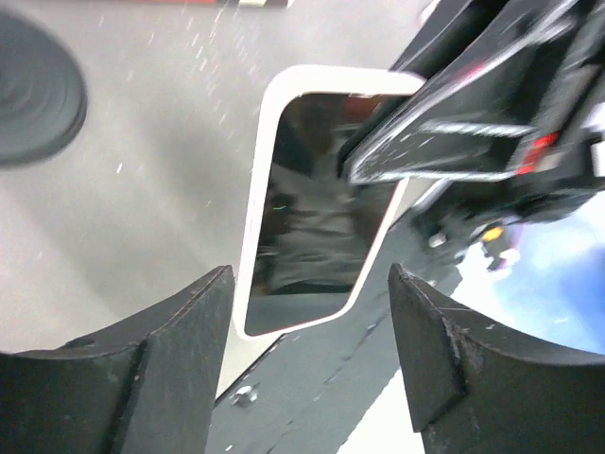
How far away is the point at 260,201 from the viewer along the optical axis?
0.492ft

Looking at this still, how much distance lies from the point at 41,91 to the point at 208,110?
0.402ft

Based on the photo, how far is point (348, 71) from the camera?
0.427 ft

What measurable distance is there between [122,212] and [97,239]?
2.7 cm

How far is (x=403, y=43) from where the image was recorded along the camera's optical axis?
464 mm

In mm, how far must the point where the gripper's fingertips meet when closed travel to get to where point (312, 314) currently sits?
77

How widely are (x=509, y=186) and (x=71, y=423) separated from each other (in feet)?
1.334

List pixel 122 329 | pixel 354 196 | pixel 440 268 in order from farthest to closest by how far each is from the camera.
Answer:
1. pixel 440 268
2. pixel 354 196
3. pixel 122 329

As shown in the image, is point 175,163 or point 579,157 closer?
point 175,163

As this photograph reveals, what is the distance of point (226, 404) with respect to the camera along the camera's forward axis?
0.975 feet

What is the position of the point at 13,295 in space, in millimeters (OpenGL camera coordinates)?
(-196, -45, -244)

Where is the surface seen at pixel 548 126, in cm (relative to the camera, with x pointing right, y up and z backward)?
(10.3, 4.3, -15.5)

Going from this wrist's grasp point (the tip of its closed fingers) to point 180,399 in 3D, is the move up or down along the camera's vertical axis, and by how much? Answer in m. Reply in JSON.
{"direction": "down", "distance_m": 0.023}

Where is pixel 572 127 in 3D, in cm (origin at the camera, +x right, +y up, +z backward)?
(11.4, 4.3, -15.6)

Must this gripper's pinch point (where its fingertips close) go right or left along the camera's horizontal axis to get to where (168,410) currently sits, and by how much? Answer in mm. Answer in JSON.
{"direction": "left", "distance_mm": 32}

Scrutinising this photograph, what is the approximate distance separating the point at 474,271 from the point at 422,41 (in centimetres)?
37.0

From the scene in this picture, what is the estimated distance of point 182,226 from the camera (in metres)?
0.303

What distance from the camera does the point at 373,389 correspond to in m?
0.360

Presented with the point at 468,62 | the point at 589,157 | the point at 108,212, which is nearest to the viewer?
the point at 468,62

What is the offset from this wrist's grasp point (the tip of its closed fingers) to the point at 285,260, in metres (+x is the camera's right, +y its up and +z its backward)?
(-0.011, 0.003, -0.032)

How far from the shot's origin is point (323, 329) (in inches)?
13.69

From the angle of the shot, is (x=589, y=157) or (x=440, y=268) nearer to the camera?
(x=589, y=157)

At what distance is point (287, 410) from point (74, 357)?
295 mm

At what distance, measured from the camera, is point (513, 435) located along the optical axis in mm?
61

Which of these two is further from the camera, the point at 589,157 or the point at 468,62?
the point at 589,157

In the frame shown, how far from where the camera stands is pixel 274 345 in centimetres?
32.5

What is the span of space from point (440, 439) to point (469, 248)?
398 millimetres
